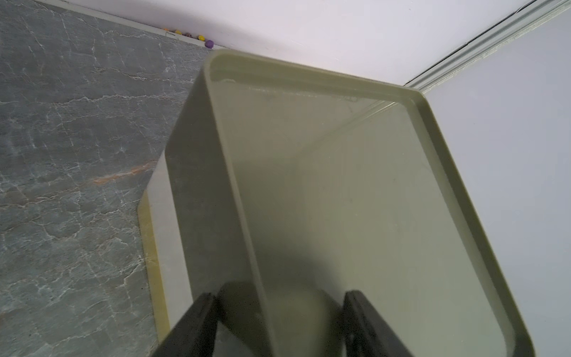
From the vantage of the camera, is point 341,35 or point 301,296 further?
point 341,35

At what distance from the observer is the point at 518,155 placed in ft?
1.878

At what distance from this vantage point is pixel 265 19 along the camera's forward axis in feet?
1.244

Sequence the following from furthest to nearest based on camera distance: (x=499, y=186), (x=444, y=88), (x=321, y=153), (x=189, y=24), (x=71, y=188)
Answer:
(x=444, y=88)
(x=499, y=186)
(x=189, y=24)
(x=71, y=188)
(x=321, y=153)

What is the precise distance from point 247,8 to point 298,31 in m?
0.111

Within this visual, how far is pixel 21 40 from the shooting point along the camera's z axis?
22.0 centimetres

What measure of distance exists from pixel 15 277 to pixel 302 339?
0.238 meters

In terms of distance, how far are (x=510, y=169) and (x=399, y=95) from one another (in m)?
0.594

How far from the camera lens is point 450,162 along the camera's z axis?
19.5cm

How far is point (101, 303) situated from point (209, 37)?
14.36 inches

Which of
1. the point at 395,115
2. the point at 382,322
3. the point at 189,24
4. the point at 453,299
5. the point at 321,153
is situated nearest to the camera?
the point at 382,322

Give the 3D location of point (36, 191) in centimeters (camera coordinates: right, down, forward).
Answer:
(-22.0, 1.0, 20.0)

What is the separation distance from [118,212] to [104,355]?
11.4 centimetres

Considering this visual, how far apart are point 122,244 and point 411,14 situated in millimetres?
591

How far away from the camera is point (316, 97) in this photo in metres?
0.134

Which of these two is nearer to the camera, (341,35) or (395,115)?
(395,115)

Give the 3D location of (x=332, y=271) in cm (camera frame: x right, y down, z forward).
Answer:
(2.0, 3.8, 10.7)

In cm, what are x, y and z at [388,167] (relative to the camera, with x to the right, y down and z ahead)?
(6.5, -0.7, 15.5)

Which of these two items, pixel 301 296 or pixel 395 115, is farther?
pixel 395 115

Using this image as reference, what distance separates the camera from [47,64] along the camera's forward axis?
0.751ft

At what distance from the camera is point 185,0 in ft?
1.020

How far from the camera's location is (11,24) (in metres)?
0.219

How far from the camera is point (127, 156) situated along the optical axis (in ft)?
0.823
